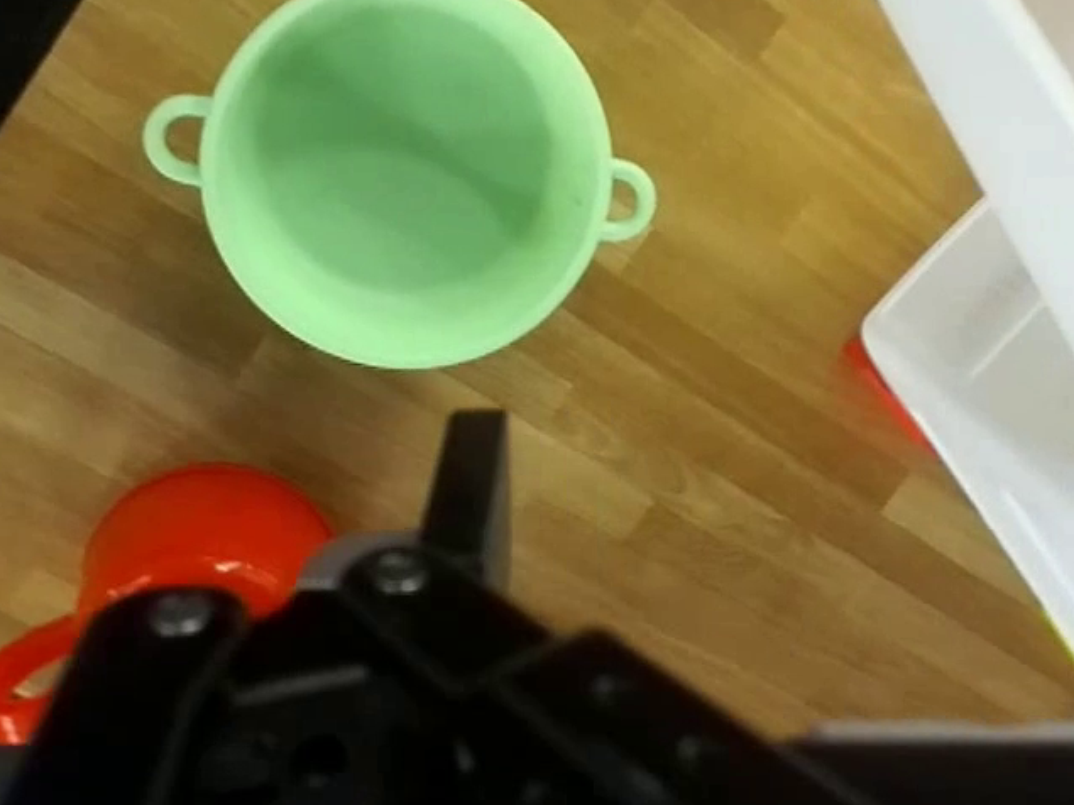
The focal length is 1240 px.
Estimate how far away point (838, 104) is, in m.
0.558
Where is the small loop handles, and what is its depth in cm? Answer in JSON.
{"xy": [646, 198], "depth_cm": 51.5}
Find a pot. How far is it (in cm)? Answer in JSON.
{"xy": [401, 173], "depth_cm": 52.2}
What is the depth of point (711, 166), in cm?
55.5
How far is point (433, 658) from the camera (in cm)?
10.3
